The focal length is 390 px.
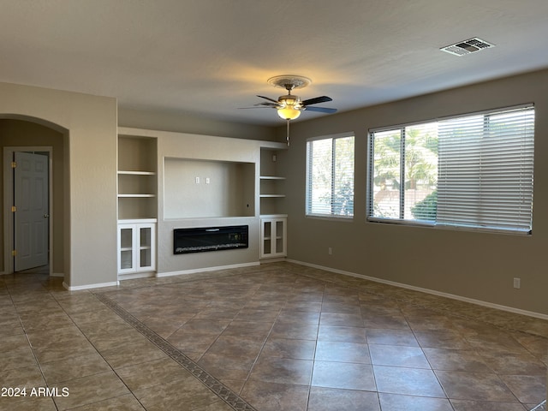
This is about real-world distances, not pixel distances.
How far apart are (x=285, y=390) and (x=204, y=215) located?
5033mm

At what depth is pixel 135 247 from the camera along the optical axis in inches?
246

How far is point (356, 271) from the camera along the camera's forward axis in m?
6.57

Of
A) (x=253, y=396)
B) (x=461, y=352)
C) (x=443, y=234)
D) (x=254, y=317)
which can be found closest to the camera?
(x=253, y=396)

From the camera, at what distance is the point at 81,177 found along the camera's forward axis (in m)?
5.53

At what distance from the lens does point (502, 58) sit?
3.98 meters

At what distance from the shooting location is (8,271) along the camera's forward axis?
6688 millimetres

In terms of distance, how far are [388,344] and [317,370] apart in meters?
0.88

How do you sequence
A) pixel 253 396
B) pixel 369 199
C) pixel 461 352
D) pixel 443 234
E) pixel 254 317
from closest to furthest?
1. pixel 253 396
2. pixel 461 352
3. pixel 254 317
4. pixel 443 234
5. pixel 369 199

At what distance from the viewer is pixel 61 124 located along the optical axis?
17.5 feet

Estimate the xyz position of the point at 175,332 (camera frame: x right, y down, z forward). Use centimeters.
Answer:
(-97, 126, 389)

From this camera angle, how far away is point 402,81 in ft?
15.9

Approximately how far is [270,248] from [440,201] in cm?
354

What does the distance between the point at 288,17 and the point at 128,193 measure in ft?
15.2

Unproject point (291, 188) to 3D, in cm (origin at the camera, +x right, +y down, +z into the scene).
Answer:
(35, -33, 789)

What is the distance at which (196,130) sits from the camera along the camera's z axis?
7.27m

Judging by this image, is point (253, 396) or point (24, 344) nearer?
point (253, 396)

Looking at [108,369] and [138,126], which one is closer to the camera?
[108,369]

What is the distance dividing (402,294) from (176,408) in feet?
12.3

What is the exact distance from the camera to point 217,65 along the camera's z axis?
4.23 meters

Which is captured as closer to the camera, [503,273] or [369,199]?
[503,273]

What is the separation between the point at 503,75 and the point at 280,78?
259 centimetres

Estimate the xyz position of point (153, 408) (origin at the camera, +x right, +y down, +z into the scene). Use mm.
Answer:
(-769, 1299, 2516)
